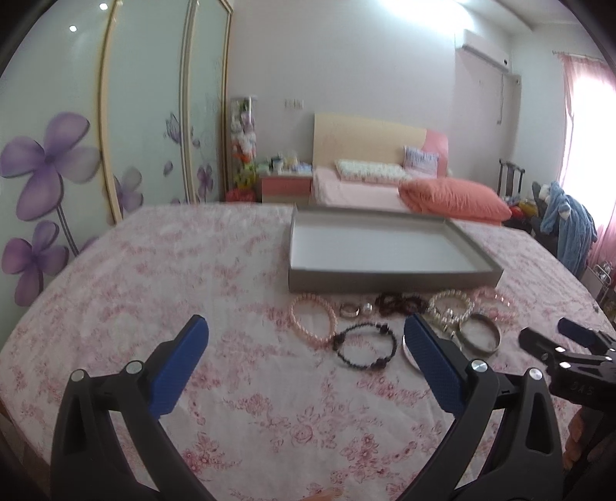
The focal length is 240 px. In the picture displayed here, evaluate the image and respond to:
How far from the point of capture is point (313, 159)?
2.159 meters

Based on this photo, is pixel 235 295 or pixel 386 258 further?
pixel 386 258

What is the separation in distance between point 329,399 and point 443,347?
0.405 ft

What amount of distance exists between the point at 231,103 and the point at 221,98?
12.5 centimetres

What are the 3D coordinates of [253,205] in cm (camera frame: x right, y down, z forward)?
(-11.9, -10.2, 51.4)

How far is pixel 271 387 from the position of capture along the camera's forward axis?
0.168 m

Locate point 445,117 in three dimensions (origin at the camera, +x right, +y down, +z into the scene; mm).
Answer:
(1532, -1478, 1978)

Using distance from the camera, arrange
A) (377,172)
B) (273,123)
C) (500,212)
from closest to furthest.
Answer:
(500,212), (377,172), (273,123)

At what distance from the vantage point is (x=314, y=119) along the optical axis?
6.514 ft

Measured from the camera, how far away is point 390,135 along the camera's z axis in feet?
6.729

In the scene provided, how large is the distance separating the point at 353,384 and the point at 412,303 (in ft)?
0.431

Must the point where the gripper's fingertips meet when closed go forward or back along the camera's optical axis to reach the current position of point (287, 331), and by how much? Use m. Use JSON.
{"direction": "forward", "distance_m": 0.093}

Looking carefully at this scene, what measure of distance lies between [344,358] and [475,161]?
10.201ft

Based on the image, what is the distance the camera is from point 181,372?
73mm

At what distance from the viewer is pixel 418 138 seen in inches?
80.81

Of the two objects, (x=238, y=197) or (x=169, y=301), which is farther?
(x=238, y=197)

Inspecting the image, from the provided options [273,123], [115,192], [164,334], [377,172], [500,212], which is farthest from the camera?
[273,123]

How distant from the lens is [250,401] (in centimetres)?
15.5

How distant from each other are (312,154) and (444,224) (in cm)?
200.0

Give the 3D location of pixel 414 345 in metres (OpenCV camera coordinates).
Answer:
(0.049, 0.043, 0.094)

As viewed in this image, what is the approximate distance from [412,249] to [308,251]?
0.179 m

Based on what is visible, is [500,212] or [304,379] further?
[500,212]

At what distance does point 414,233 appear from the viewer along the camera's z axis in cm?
42.6

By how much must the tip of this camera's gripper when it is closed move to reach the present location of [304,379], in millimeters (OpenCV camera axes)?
(-2, 72, 47)

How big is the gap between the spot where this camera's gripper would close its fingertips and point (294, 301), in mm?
130

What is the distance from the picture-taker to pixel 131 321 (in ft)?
0.669

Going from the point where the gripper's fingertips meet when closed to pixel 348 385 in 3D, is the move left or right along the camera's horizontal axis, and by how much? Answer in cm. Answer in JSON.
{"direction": "right", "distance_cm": 3.5}
